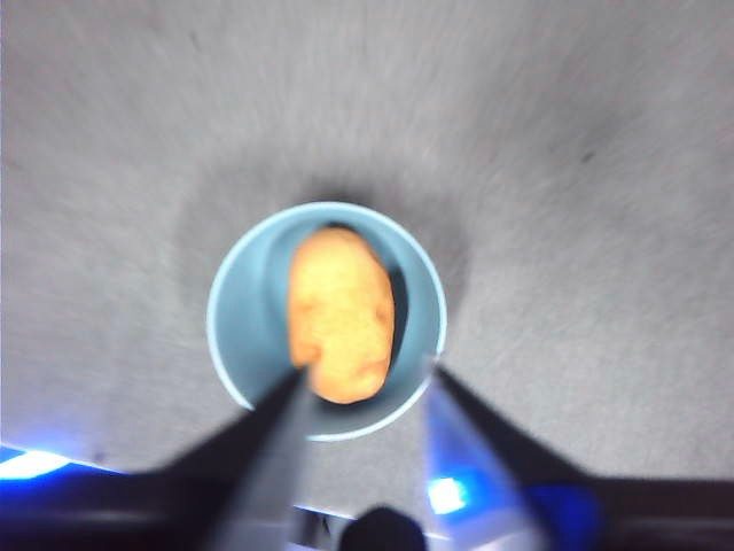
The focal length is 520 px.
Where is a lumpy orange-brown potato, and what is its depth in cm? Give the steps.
Position in the image: (340, 293)
Edge pixels: (341, 229), (341, 402)
Apparent size = 402 - 229 = 173 px
True size ~ 9.0 cm
Distance from the camera = focal length * true size / apparent size = 520 * 9.0 / 173 = 27.1 cm
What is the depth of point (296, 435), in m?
0.091
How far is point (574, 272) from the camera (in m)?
0.331
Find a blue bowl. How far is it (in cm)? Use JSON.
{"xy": [248, 295], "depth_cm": 28.1}
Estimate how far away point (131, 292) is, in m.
0.311
